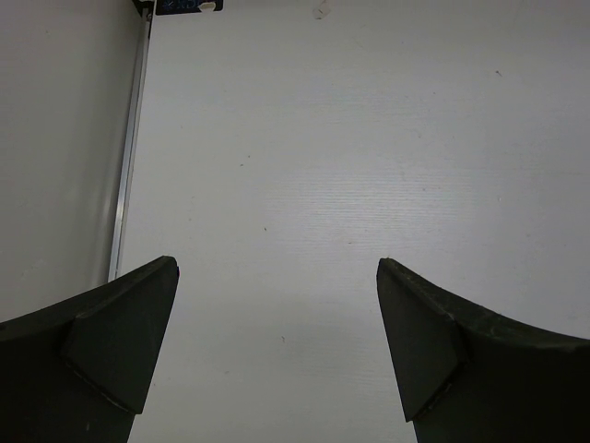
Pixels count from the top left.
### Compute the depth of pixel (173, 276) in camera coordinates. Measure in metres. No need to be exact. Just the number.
0.15

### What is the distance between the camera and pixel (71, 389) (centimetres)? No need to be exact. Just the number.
8

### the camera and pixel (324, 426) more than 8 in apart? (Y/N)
Y

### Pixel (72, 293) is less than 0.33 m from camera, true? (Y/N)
N

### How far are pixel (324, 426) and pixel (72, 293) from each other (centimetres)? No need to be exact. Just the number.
36

